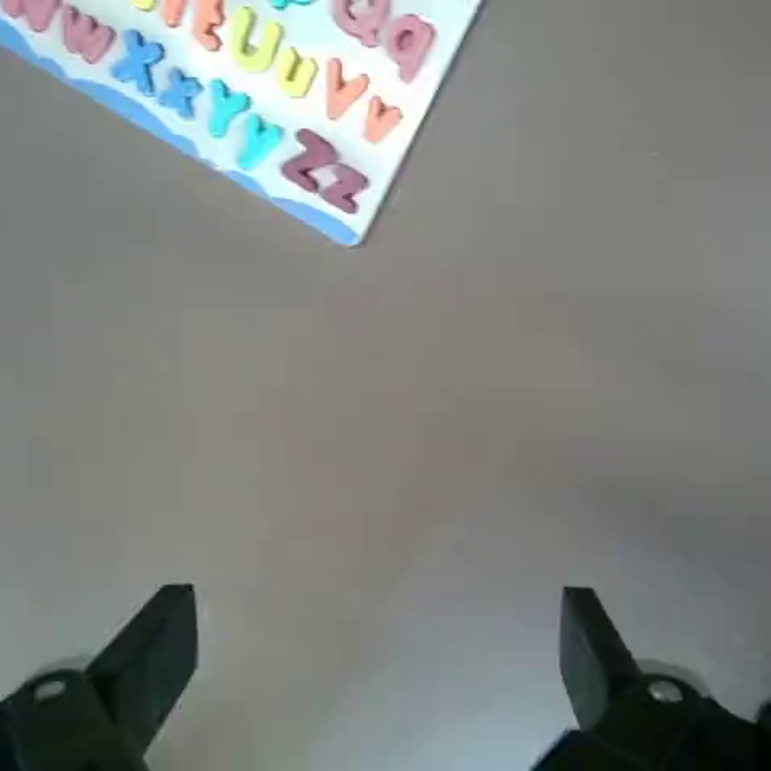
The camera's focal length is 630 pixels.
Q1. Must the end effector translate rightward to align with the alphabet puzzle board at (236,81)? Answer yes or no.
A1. No.

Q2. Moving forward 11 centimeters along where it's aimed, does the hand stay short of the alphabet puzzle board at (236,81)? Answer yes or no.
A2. Yes.

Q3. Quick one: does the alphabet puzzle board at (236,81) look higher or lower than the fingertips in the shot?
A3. Higher.

